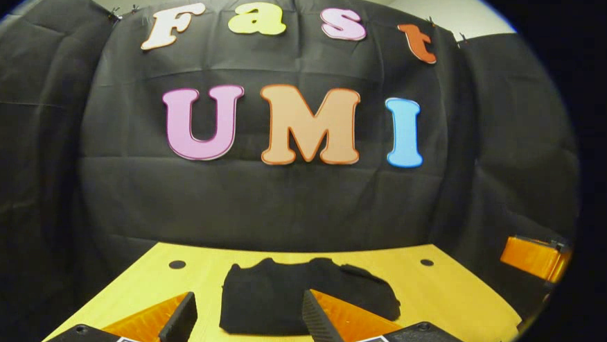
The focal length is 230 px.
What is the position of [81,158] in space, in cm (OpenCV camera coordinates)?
(-88.7, -9.1, 55.0)

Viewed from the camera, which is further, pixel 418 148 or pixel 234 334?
pixel 418 148

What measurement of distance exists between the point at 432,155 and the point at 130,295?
112.6cm

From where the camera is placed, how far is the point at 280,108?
2.298ft

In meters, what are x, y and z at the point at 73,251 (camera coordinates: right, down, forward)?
(-0.853, 0.336, 0.422)

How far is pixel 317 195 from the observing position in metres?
0.749

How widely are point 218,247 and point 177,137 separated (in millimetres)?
473

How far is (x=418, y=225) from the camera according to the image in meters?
0.823

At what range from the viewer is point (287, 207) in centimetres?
73.1

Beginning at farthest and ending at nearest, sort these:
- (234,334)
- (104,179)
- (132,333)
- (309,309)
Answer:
(104,179) > (234,334) > (309,309) > (132,333)

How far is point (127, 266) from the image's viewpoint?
1.969 feet

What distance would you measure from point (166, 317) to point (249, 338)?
0.316m

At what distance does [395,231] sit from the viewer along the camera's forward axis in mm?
799

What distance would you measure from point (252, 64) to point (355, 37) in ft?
1.442

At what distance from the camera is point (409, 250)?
74.1 centimetres

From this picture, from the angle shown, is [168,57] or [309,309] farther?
[168,57]

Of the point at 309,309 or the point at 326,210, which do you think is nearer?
the point at 309,309

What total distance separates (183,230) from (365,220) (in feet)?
2.198

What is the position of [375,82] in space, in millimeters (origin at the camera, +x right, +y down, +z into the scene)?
(294, -382, 750)

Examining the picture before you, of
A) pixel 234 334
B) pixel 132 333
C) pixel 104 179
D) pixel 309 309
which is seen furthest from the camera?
pixel 104 179

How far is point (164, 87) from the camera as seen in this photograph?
0.643 metres

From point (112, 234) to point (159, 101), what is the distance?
636 mm

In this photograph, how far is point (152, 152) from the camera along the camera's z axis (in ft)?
2.098
